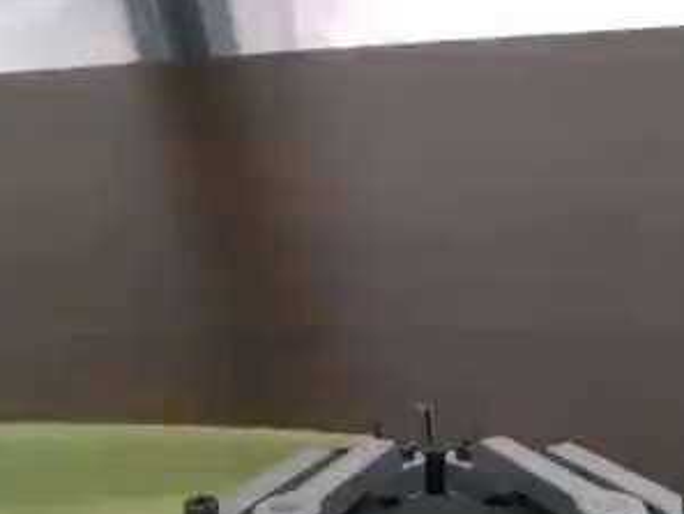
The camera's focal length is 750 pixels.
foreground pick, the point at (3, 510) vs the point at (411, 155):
point at (3, 510)
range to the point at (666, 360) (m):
0.292
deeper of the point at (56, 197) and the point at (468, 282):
point at (56, 197)
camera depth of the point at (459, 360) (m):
0.303
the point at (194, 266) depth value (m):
0.372
